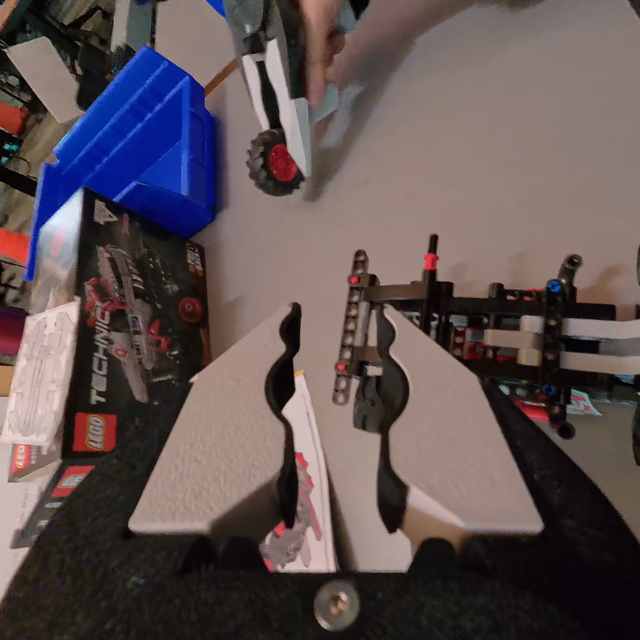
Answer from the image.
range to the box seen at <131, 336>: 0.358 metres
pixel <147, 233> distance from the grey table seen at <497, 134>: 0.355 metres
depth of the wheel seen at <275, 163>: 0.354 metres
